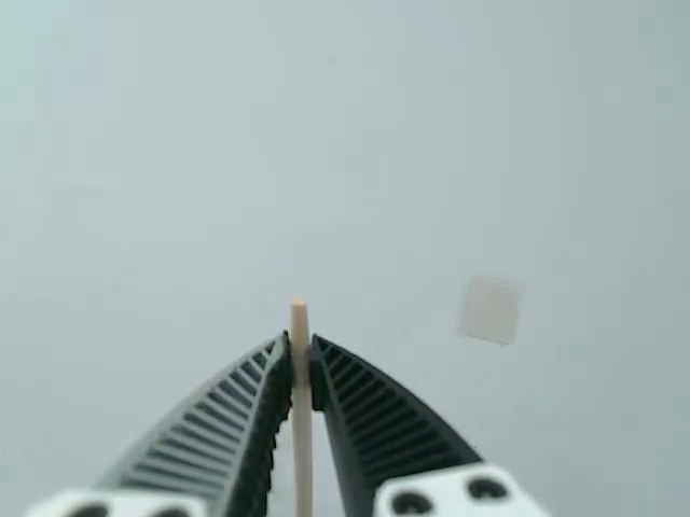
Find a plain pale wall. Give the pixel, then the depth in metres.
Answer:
(345, 162), 0.425 metres

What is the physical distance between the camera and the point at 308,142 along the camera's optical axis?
422 mm

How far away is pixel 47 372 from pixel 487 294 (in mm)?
386

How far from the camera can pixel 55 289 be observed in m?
0.412

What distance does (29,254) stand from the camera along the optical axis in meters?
0.410

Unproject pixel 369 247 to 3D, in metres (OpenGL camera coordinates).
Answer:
(0.022, 0.012, -0.428)

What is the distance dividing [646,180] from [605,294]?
0.358ft

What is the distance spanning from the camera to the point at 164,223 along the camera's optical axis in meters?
0.416

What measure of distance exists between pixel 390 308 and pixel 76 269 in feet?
0.888

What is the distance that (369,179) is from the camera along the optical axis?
0.426 m

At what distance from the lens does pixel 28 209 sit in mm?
408

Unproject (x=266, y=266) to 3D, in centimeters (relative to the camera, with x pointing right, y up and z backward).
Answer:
(-6.8, -0.5, -42.3)

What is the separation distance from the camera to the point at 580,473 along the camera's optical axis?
1.490 ft

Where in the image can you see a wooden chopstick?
(300, 367)

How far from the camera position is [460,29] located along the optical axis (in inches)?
16.75

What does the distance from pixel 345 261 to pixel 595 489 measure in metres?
0.318
